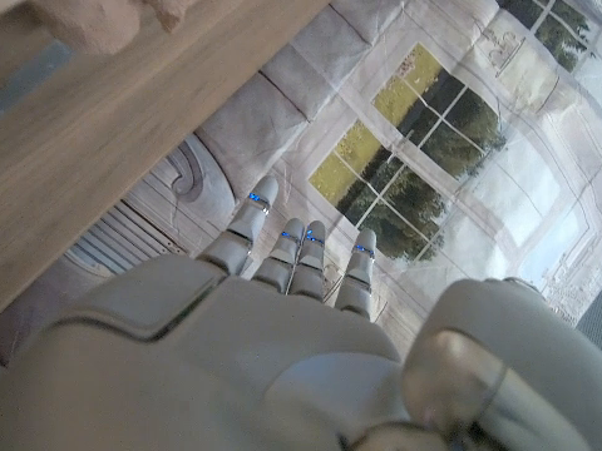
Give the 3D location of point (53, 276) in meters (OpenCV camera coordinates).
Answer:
(-0.370, 0.072, 0.454)

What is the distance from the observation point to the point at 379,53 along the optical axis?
54.3 cm

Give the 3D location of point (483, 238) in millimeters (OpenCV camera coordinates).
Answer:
(354, 24, 509)

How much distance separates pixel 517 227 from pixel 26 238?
30.06 inches

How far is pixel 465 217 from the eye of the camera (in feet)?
1.683

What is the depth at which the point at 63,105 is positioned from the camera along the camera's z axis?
0.844ft

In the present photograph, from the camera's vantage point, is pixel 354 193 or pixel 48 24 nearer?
pixel 48 24

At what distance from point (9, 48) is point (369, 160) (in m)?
0.471

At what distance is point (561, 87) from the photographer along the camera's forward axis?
54.7 centimetres

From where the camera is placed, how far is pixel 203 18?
311mm

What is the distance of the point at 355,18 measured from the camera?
0.544 meters

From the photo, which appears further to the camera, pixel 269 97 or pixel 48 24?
pixel 269 97

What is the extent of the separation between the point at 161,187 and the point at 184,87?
0.181 meters

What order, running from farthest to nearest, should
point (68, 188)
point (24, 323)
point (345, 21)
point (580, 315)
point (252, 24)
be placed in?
point (580, 315) > point (345, 21) > point (24, 323) > point (252, 24) > point (68, 188)

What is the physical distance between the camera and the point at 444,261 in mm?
517

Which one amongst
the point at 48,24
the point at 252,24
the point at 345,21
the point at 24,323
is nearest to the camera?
the point at 48,24

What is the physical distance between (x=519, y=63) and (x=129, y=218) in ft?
2.593

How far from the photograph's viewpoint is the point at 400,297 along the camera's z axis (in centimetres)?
53.4

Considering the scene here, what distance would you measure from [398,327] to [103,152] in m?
0.531

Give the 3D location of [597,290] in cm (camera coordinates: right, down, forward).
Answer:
(71.9, 14.5, 60.9)

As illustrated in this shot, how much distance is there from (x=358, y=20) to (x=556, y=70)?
0.431 m

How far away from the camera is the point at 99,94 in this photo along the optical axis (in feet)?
0.914

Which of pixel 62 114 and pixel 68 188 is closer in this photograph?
pixel 62 114
